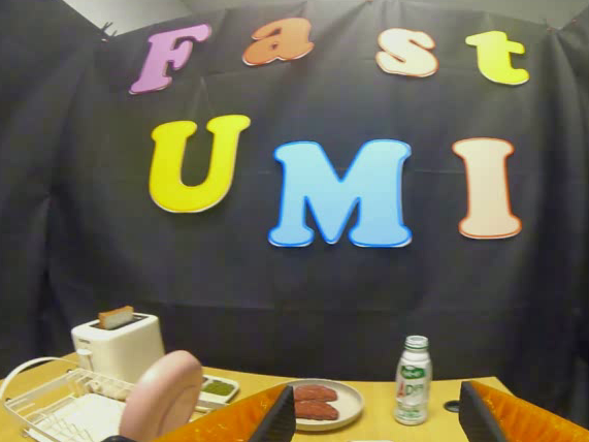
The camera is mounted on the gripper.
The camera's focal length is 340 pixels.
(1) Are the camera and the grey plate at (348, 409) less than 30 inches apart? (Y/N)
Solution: Y
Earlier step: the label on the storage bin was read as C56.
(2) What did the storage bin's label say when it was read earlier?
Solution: The storage bin's label said C56.
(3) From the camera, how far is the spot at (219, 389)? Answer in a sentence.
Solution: The range from the camera to the spot at (219, 389) is 25.6 inches.
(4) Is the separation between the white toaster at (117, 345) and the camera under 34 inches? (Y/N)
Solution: Y
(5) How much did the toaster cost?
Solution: I can't tell the toaster's price from a photo.
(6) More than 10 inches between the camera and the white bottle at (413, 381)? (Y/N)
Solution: Y
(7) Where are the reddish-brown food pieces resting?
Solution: They are on a round plate on the table.
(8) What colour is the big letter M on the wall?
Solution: Light blue.
